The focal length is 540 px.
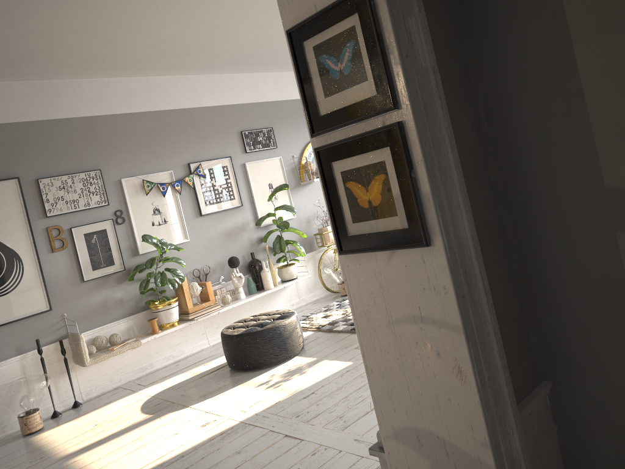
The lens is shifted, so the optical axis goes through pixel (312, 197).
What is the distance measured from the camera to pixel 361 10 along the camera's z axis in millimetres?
1530

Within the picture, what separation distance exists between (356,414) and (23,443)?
273 cm

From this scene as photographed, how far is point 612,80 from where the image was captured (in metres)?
1.51

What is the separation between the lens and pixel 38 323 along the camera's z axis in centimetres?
481

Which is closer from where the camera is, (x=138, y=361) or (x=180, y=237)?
(x=138, y=361)

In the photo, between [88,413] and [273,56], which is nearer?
[88,413]

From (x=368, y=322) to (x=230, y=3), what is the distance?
3336mm

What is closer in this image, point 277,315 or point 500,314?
point 500,314

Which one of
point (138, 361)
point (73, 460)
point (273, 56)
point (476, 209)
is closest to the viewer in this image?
point (476, 209)

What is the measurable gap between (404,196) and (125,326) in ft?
14.8

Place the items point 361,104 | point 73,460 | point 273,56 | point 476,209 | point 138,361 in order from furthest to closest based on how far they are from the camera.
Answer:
point 273,56 → point 138,361 → point 73,460 → point 476,209 → point 361,104

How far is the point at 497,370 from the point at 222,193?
499 cm

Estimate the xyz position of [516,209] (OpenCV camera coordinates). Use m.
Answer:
(0.67, 0.04, 1.78)

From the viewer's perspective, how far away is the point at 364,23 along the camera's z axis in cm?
153

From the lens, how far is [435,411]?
5.31ft

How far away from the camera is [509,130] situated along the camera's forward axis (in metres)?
1.75

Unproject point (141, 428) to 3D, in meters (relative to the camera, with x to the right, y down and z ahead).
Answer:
(-1.24, 1.68, 3.93)

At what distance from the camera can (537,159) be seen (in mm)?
1704

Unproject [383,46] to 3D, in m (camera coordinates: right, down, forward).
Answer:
(0.20, -0.42, 1.50)

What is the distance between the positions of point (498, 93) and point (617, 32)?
1.24ft

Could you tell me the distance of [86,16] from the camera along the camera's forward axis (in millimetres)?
3905

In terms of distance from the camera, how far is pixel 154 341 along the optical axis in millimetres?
5482

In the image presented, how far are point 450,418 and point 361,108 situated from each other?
95 centimetres
